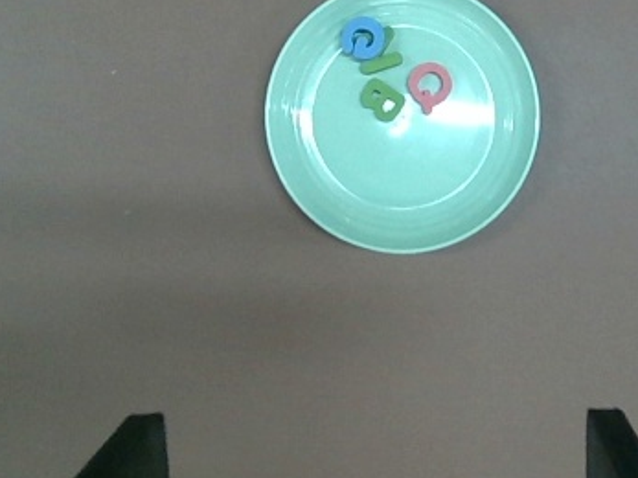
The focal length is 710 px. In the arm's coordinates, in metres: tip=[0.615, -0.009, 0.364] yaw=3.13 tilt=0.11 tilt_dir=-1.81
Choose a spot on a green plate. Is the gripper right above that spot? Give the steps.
Green plate: at (412, 182)
Spot straight below the gripper: (392, 242)
Gap right in the picture: about 0.016 m
Gap up in the picture: about 0.043 m
Picture right, in the arm's axes = (cos(yaw), sin(yaw)) = (cos(3.13), sin(3.13)) = (-1.000, 0.012)
Picture up, in the arm's axes = (-sin(yaw), cos(yaw)) = (-0.012, -1.000)
Move = gap right * picture right + gap up * picture up = 0.016 * (-1.000, 0.012) + 0.043 * (-0.012, -1.000) = (-0.017, -0.043) m
Goal = tip + move = (0.615, -0.009) + (-0.017, -0.043) = (0.598, -0.052) m
Length of the move = sqrt((-0.017)^2 + (-0.043)^2) = 0.046 m
Lined up (within 0.02 m)? 0.046 >= 0.02, so no
